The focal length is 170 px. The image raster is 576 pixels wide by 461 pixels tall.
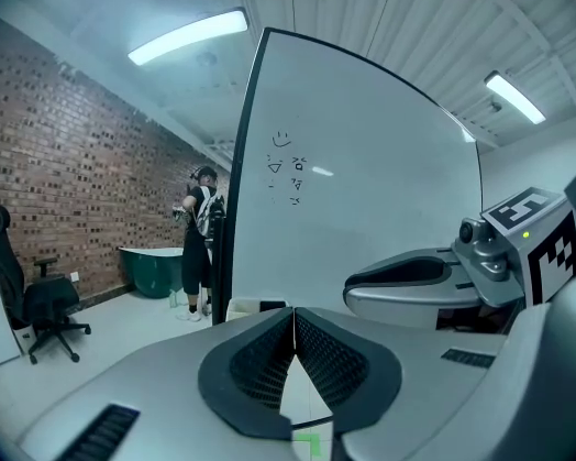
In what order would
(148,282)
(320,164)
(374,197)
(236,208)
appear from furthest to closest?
(148,282) > (374,197) > (320,164) > (236,208)

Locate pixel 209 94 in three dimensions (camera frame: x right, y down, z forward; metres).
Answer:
(-1.219, -2.044, 1.945)

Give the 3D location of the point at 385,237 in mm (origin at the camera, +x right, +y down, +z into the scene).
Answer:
(261, 20, 405)

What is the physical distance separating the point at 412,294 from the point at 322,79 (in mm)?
512

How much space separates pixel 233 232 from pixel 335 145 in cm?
30.6

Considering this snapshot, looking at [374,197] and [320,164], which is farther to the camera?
[374,197]

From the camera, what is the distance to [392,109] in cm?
39.3

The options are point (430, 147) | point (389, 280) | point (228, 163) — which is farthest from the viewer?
point (228, 163)

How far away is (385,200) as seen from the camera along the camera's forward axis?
0.40 metres

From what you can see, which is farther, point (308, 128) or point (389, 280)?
point (308, 128)

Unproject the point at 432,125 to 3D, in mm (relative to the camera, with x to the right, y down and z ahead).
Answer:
(551, -399, 437)

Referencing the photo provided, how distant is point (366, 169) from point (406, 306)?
1.237 ft

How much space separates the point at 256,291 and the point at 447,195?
0.73m

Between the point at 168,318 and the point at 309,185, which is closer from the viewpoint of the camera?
the point at 309,185

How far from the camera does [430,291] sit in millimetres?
87

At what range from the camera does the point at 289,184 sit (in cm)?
34.3

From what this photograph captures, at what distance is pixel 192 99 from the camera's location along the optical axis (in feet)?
6.58

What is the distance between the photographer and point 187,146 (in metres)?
2.83

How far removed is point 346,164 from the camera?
1.208 feet

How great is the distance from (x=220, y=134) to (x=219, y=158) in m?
0.64

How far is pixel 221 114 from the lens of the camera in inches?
96.81

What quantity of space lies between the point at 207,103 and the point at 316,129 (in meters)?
2.91

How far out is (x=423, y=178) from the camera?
1.413 feet
